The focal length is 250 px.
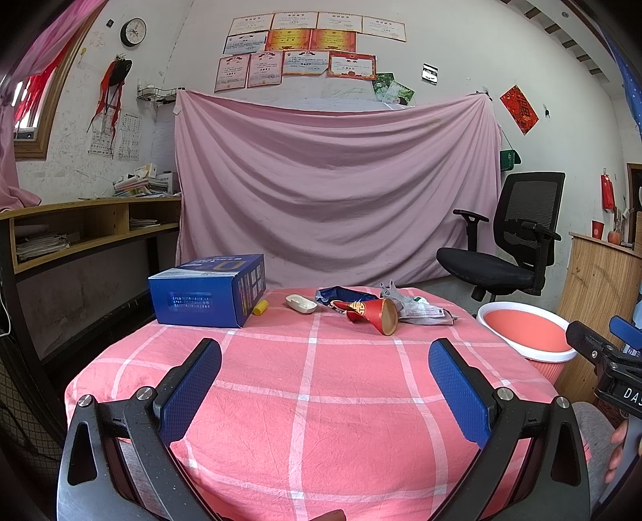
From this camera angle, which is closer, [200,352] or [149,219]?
[200,352]

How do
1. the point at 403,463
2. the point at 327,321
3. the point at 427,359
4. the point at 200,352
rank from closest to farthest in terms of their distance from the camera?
the point at 200,352 < the point at 403,463 < the point at 427,359 < the point at 327,321

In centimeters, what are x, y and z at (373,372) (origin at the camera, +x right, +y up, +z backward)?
(5.3, -10.5, -23.5)

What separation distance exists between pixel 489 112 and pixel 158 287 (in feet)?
5.796

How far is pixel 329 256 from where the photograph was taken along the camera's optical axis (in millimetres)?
1206

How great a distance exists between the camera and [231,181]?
3.601 feet

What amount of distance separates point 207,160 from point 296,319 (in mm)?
1079

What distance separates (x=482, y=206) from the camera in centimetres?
114.9

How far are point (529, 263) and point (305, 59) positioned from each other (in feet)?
5.295

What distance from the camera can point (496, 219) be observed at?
3.460 feet

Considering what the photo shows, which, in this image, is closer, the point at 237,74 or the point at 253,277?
the point at 253,277

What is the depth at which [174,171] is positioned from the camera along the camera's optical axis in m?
1.086

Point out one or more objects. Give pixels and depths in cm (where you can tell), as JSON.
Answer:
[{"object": "black office chair", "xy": [518, 237], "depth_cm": 93.6}, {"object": "pink checked table", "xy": [305, 401], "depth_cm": 19.0}, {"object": "blue box", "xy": [209, 291], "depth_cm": 29.6}, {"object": "white oval case", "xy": [301, 303], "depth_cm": 39.3}, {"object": "wooden shelf desk", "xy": [88, 229]}, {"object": "orange bin", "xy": [530, 333]}]

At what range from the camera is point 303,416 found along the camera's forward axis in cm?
17.1

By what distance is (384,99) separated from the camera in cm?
107.6

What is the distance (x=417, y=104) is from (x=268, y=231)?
1091 millimetres

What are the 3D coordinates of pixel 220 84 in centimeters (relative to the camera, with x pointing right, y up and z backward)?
(-58.9, 107.7, -102.9)

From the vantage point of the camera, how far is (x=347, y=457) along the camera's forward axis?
134 millimetres
